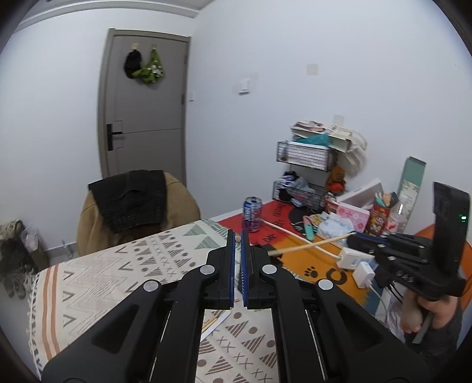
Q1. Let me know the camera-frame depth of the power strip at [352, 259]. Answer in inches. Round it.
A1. Depth: 15 inches.

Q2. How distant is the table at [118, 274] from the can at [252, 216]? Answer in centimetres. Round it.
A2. Best guess: 45 centimetres.

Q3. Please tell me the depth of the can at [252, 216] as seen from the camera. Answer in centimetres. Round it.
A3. It's about 59 centimetres away.

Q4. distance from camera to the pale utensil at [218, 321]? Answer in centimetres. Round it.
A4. I'd say 29 centimetres.

